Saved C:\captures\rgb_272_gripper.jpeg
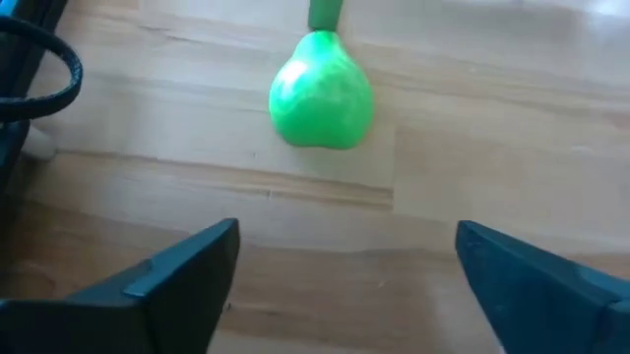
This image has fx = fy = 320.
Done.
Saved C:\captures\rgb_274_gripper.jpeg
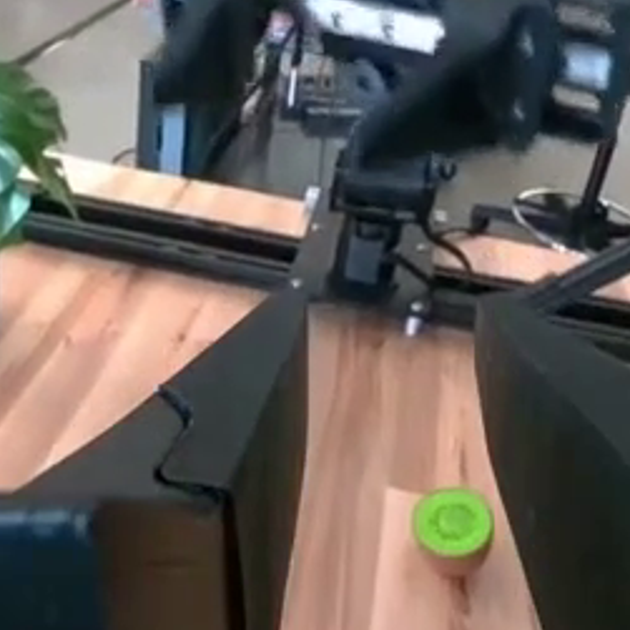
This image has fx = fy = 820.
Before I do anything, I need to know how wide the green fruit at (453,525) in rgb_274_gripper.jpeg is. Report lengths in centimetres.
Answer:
4.7 centimeters
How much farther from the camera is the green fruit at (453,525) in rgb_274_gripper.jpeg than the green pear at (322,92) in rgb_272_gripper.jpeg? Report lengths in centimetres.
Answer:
35.6 centimeters
